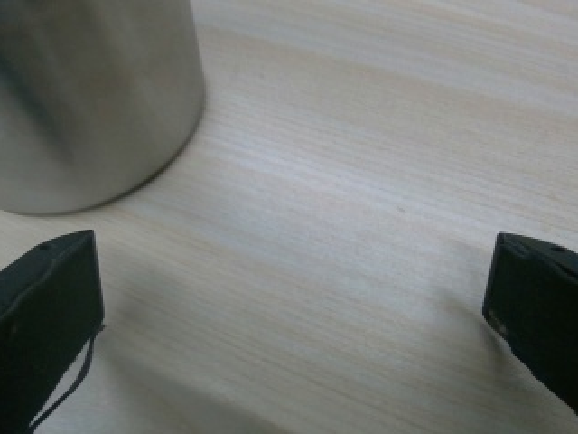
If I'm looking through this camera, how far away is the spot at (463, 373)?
3.8 in.
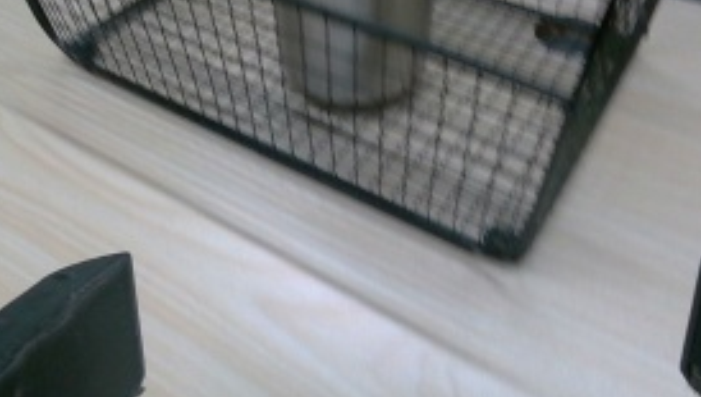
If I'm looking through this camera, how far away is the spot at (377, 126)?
12.6 in.
